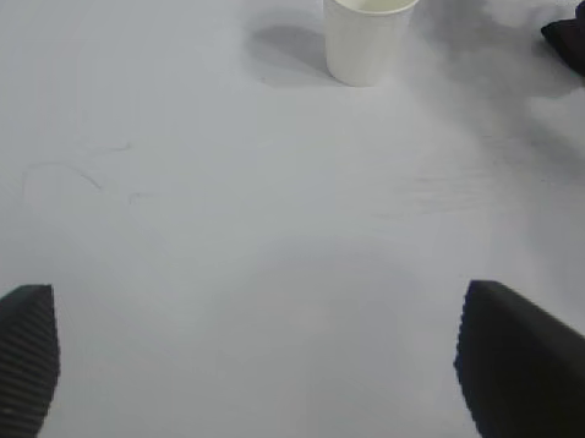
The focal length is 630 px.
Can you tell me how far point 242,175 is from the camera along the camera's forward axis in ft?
1.489

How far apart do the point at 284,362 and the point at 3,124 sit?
0.284m

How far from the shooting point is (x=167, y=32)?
0.533m

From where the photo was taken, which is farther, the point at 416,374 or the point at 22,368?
the point at 416,374

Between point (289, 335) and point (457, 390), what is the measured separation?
3.98 inches

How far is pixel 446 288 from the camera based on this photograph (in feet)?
1.348

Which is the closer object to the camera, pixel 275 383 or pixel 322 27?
pixel 275 383

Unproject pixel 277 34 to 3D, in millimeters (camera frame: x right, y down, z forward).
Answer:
(-13, -158, 533)

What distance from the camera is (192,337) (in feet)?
1.278

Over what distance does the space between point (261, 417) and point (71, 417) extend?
10.7 centimetres

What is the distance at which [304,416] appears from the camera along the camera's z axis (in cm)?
36.7

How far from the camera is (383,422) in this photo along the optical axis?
366mm

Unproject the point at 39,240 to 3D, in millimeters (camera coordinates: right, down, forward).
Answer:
(-170, 14, 423)

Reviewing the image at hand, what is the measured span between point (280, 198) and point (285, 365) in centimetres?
11.8

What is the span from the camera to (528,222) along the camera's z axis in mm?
439

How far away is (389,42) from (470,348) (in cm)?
37.3

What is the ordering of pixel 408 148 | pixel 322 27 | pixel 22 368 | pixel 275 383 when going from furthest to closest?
pixel 322 27 → pixel 408 148 → pixel 275 383 → pixel 22 368

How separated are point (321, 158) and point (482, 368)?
13.95 inches

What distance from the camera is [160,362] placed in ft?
1.249

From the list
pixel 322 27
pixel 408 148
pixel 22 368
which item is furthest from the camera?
pixel 322 27

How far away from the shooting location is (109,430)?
1.182 ft

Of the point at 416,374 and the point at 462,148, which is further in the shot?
the point at 462,148

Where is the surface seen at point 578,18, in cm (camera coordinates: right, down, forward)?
(22.0, -15.5, 49.2)
